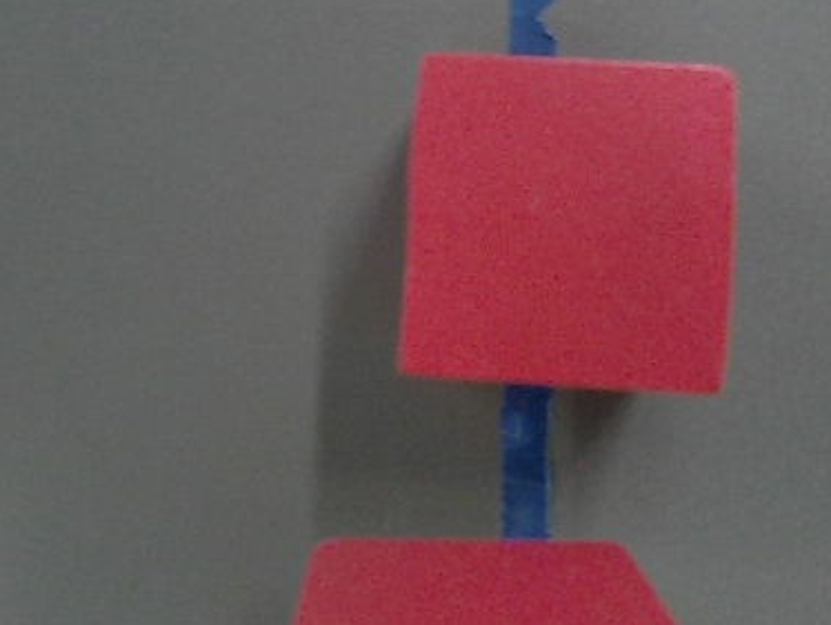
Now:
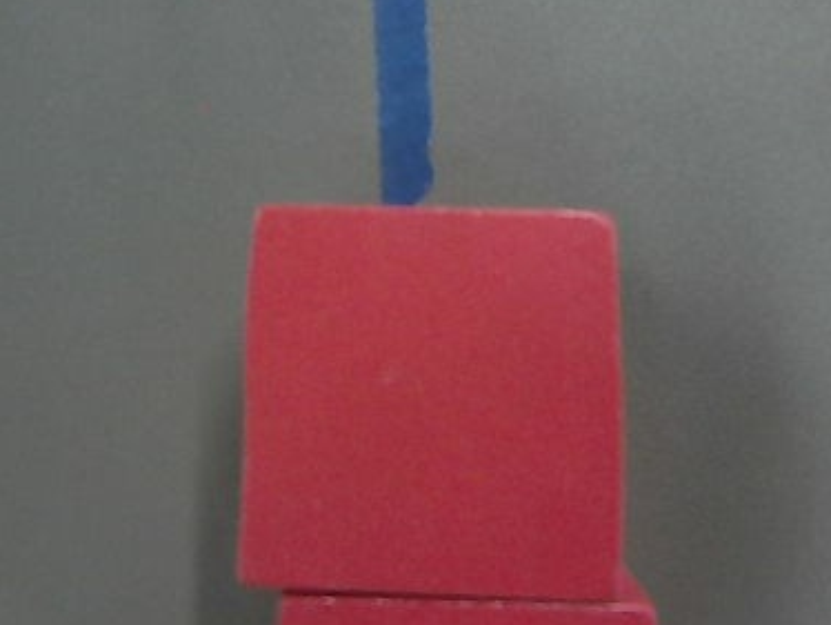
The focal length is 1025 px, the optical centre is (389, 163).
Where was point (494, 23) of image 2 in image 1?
out of view
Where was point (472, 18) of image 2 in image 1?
out of view
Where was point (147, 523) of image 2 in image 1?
[291, 283]
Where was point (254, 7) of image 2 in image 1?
out of view
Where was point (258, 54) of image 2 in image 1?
out of view
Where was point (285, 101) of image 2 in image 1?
out of view
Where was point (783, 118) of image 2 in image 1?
out of view
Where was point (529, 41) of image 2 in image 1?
out of view
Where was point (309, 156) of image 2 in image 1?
out of view
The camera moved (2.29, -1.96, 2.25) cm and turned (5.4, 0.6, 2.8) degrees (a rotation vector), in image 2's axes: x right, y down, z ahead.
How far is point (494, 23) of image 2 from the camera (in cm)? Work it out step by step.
Match in image 1: out of view, so can't triangulate
Estimated depth ~ 19.3 cm
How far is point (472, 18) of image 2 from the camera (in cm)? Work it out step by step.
Match in image 1: out of view, so can't triangulate
Estimated depth ~ 19.3 cm
